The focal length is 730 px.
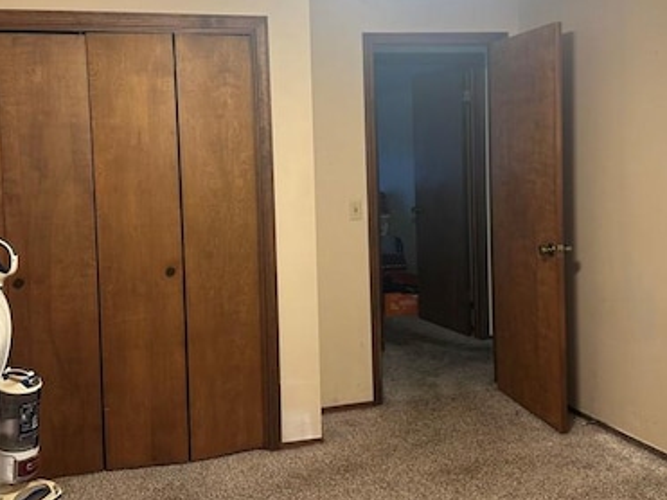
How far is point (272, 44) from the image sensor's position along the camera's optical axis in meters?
3.08

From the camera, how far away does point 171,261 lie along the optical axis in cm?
308

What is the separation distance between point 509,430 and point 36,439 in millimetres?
2067

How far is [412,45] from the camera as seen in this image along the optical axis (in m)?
3.75

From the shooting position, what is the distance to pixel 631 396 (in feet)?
10.8

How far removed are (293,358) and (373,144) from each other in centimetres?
117

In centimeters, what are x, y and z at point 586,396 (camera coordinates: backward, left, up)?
(-361, -122, -70)

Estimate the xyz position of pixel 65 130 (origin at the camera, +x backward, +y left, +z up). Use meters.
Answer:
(-2.88, 1.08, 0.48)

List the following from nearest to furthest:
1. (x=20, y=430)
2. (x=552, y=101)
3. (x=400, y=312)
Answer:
(x=20, y=430) < (x=552, y=101) < (x=400, y=312)

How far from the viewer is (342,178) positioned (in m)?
3.71

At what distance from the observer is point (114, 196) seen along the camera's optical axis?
9.75 ft

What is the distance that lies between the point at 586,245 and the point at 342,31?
1584 mm

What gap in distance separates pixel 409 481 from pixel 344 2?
2246mm

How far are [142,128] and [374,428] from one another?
5.80ft

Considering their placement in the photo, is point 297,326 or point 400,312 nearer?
point 297,326

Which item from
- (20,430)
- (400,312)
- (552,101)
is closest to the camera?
(20,430)

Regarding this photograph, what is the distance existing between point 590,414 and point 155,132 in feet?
7.97

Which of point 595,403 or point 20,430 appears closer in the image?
point 20,430

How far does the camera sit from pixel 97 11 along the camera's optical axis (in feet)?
9.37

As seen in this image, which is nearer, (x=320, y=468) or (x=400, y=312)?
(x=320, y=468)

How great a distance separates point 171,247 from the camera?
121 inches

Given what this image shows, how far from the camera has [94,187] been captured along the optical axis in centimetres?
294

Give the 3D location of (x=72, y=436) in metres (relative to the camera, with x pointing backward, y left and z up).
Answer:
(-3.07, 1.09, -0.77)
